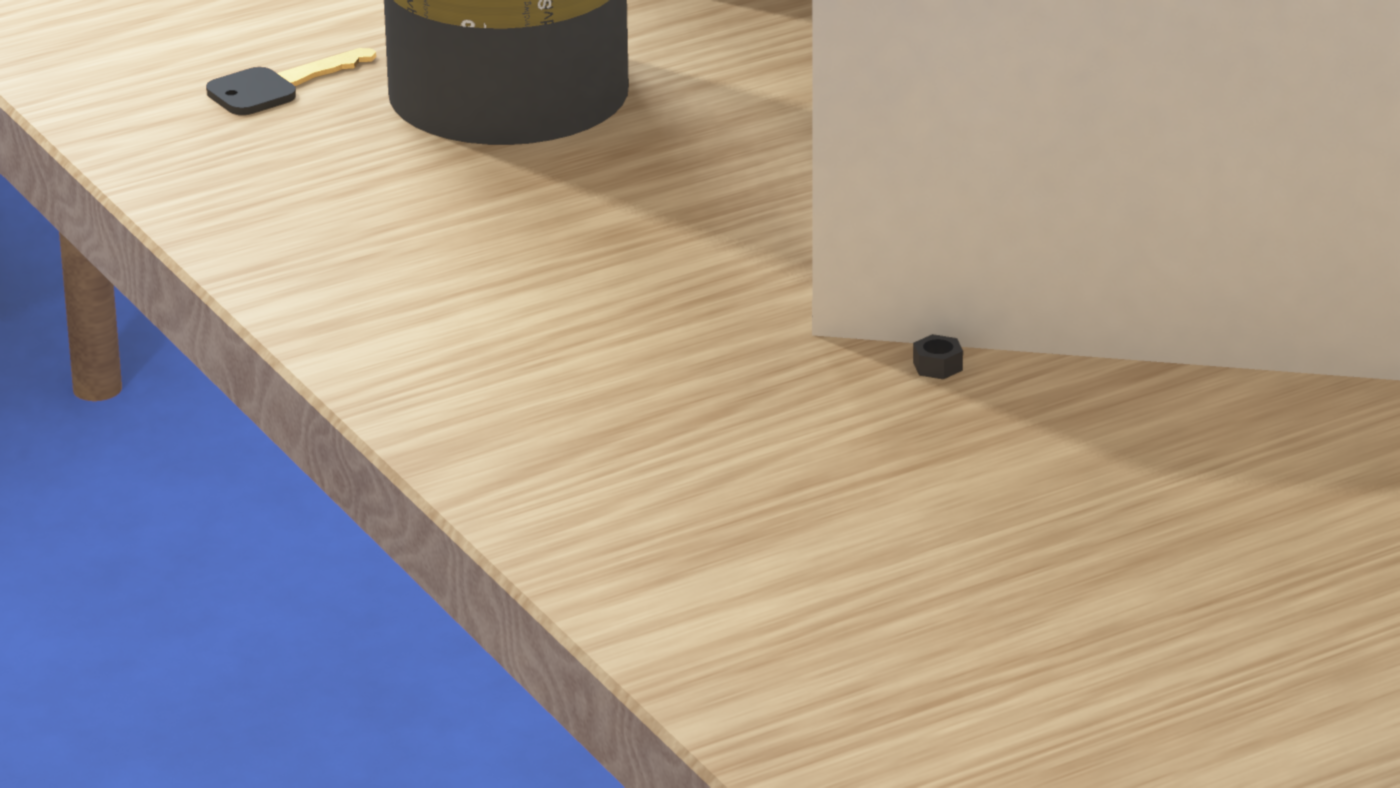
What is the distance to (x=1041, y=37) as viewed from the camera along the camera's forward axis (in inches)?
51.99

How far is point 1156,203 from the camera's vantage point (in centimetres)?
134.0

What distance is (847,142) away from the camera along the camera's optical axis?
134.7cm

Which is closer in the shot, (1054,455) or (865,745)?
(865,745)

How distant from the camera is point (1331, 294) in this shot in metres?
1.345

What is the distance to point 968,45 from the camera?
1326 mm

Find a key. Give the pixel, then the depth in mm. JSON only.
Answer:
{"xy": [275, 86], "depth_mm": 1515}

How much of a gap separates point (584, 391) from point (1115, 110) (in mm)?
168

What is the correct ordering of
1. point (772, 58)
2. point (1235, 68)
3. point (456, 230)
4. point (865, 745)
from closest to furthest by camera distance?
point (865, 745) → point (1235, 68) → point (456, 230) → point (772, 58)

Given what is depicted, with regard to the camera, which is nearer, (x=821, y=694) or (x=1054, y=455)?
(x=821, y=694)

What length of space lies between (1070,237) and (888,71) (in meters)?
0.071

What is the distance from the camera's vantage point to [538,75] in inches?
58.08

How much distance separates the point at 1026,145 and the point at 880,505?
11.4cm

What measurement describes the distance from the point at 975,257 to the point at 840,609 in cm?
14.6

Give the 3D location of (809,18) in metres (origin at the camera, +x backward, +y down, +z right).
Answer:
(-1.561, -0.122, 0.036)

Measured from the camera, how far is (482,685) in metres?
2.481

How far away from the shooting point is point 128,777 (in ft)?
7.914

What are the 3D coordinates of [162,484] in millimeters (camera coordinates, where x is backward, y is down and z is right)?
(-2657, 50, -297)
